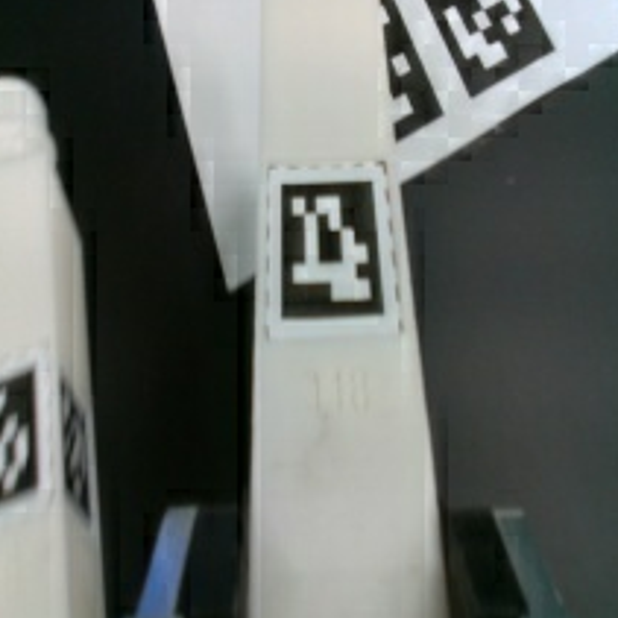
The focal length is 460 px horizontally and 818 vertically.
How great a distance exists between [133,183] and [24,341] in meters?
0.060

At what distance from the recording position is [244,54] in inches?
7.67

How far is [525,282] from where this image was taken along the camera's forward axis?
0.561 ft

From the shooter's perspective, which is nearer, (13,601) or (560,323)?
(13,601)

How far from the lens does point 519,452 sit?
0.152 m

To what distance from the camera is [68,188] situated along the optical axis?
16.9 centimetres

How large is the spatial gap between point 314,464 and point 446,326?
0.314ft

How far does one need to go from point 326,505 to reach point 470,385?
9.4 centimetres

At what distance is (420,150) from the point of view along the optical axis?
0.185 meters

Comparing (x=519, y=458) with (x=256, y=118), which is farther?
(x=256, y=118)

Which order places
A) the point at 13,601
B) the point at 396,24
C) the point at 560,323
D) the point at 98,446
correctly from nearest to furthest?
1. the point at 13,601
2. the point at 98,446
3. the point at 560,323
4. the point at 396,24

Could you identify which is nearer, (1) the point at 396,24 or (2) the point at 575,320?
(2) the point at 575,320

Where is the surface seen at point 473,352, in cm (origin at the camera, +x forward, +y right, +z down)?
(16.1, 5.7, 0.9)

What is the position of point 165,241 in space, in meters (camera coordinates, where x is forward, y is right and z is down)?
(0.165, -0.051, -0.014)

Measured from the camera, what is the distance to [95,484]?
0.456ft

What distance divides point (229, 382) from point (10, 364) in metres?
0.060

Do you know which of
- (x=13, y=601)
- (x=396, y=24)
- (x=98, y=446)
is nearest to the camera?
(x=13, y=601)

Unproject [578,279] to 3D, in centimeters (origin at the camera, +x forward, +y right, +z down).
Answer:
(17.3, 10.1, -0.6)

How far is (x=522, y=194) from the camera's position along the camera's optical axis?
18.3 centimetres

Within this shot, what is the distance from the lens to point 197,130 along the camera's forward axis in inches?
7.13

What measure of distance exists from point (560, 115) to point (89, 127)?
192mm

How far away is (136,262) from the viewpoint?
0.162m

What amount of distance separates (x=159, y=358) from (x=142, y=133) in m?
0.056
